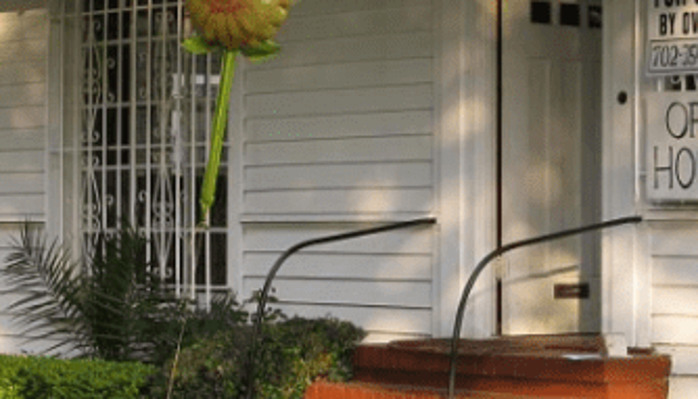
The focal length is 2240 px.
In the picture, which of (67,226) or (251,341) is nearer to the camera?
(251,341)

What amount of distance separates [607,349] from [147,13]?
468cm

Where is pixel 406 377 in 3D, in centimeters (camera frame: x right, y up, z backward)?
(33, -101, -1273)

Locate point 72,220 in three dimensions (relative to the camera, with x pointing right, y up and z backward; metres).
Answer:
(-1.94, -0.15, -15.63)

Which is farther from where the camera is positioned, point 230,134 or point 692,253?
point 230,134

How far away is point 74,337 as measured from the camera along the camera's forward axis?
14672 millimetres

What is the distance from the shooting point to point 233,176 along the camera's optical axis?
14412 millimetres

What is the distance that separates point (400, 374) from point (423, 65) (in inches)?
72.0

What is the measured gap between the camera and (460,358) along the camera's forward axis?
1230 centimetres

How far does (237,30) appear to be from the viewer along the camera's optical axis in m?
7.13

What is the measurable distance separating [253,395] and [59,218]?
11.0 ft

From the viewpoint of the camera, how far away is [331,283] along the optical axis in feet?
44.8

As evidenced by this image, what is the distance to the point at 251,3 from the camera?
7.13m

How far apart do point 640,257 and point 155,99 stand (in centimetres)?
437

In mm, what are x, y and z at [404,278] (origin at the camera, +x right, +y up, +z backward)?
(327, -469, -13223)

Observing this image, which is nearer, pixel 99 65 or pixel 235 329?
pixel 235 329

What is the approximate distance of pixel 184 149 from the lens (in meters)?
15.0

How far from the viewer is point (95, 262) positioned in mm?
14359

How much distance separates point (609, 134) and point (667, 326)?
43.8 inches

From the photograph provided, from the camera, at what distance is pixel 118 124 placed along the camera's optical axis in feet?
50.8

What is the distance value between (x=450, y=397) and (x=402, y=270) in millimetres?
1886
